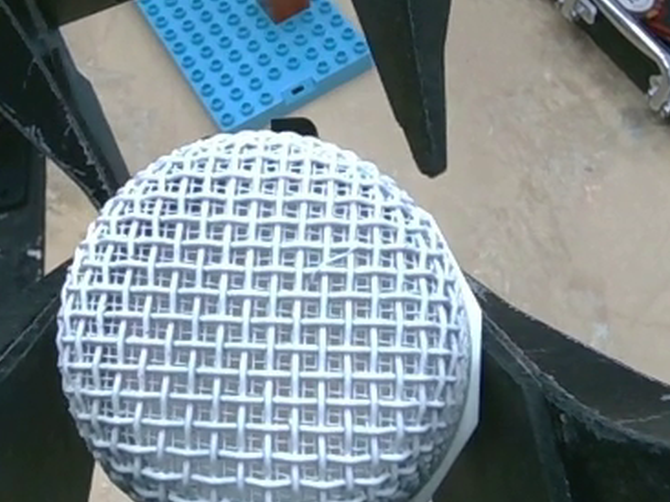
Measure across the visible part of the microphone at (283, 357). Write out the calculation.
Real size ≈ 5.0 cm
Edge pixels: (103, 206), (436, 486)
Apparent size = √((436 - 103)² + (486 - 206)²) = 435 px
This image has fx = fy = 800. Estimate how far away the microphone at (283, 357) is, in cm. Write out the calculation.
Distance from the camera = focal length × real size / apparent size = 800 × 5.0 / 435 = 9.2 cm
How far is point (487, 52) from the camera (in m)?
0.60
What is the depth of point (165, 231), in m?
0.09
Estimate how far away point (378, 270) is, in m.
0.09
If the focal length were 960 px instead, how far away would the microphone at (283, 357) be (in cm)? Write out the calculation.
Distance from the camera = focal length × real size / apparent size = 960 × 5.0 / 435 = 11.0 cm
